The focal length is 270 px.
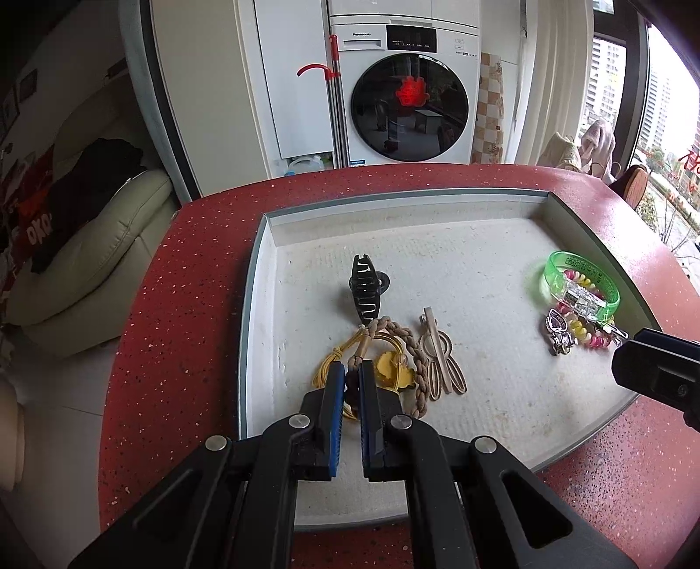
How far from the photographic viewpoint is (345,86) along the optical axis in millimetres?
787

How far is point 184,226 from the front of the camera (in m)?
0.284

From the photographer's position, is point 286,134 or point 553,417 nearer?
point 553,417

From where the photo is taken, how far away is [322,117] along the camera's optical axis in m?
0.913

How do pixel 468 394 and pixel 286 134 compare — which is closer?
pixel 468 394

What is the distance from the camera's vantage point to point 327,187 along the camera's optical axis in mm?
301

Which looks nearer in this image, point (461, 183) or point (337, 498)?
point (337, 498)

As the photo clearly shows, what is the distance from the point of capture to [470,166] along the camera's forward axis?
328mm

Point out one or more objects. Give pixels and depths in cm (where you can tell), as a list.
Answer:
- beige hairpin [442,355]: 15.0 cm
- washing machine [407,92]: 81.9 cm
- cream sofa [88,263]
- braided tan bracelet [416,346]
- yellow pendant [392,370]: 14.3 cm
- shallow white tray [271,272]: 20.3 cm

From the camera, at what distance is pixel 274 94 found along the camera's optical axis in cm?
80.3

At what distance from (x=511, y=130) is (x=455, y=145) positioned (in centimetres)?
41.9

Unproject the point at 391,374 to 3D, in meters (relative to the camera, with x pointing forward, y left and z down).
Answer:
(0.142, -0.021, 0.041)

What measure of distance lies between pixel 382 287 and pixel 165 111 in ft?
2.951

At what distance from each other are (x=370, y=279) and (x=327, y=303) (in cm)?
4.0

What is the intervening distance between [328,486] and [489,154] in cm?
144.1

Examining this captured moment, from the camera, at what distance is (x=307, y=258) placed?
216mm

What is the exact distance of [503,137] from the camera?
1005 mm

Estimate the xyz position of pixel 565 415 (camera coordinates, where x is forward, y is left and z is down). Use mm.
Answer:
(117, -132, 72)
